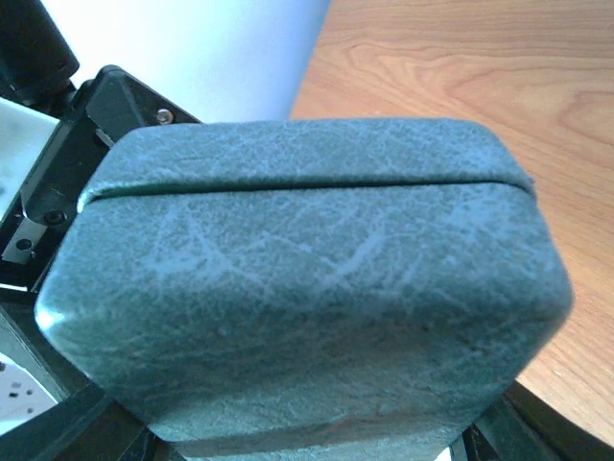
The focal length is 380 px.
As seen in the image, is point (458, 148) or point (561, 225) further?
point (561, 225)

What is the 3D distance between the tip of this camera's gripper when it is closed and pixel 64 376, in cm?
10.0

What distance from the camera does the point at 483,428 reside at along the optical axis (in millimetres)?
73

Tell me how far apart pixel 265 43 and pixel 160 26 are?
159 mm

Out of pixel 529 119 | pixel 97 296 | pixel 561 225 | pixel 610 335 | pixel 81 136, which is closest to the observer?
pixel 97 296

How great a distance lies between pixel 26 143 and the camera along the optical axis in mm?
161

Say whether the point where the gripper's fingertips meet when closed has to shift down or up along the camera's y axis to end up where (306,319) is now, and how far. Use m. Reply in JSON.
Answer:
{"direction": "up", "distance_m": 0.022}

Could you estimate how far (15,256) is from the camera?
0.16 metres

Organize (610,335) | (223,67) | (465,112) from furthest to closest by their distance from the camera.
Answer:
(223,67) > (465,112) > (610,335)

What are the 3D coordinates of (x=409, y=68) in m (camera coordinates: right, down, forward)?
(0.104, -0.163, 0.380)

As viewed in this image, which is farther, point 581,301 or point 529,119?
point 529,119

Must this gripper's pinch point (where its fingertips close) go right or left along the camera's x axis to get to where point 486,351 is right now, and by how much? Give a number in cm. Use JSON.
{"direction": "right", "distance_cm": 2.2}

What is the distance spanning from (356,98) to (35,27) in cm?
34.0

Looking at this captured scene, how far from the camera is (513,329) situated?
0.147 feet

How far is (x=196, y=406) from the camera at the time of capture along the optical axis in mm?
62

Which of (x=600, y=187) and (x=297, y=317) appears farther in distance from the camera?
(x=600, y=187)

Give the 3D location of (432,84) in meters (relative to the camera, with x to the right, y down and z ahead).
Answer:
(0.117, -0.134, 0.349)

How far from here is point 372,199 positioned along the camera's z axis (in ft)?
0.17

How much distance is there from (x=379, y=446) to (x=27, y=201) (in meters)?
0.15

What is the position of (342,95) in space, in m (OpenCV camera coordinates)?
(0.047, -0.171, 0.482)

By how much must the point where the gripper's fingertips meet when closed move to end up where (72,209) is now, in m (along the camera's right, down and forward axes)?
(-0.100, -0.041, 0.061)

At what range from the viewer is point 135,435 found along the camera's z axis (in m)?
0.07

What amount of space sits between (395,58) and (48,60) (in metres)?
0.33

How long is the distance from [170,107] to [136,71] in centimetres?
49.6

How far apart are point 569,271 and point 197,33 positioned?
1.883ft

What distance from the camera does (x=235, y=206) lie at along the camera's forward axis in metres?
0.05

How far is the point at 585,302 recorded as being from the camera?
0.708 ft
